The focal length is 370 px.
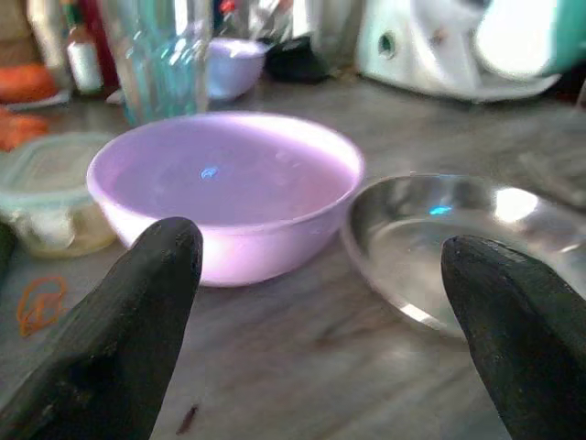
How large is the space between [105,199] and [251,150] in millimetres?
110

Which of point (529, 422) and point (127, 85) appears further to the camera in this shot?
point (127, 85)

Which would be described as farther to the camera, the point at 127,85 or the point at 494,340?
the point at 127,85

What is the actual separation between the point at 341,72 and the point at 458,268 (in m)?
0.618

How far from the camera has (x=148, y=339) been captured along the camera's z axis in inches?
2.64

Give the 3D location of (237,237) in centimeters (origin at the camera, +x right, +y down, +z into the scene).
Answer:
(-2.2, 0.6, 14.2)

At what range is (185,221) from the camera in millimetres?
93

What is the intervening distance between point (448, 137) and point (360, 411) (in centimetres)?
35.0

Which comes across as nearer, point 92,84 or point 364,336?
point 364,336

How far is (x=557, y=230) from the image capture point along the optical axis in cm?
23.1

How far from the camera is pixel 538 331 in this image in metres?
0.064

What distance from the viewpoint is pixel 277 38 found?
1.939 feet

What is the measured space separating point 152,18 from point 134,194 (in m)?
0.179

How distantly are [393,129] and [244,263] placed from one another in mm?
332

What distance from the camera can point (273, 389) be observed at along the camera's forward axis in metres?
0.153

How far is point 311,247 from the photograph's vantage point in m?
0.161

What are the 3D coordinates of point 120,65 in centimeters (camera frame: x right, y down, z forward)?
(-13.1, -11.7, 27.7)

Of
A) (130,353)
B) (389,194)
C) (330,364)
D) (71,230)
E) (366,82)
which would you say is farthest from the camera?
(366,82)

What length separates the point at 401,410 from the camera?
0.147 metres

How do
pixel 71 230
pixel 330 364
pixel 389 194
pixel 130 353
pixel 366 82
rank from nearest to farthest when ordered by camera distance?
pixel 130 353 → pixel 330 364 → pixel 71 230 → pixel 389 194 → pixel 366 82

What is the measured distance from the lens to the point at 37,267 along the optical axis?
20.7cm

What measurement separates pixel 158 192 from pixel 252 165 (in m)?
0.064

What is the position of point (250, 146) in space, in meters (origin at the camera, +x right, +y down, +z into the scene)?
(-0.030, -0.050, 0.246)
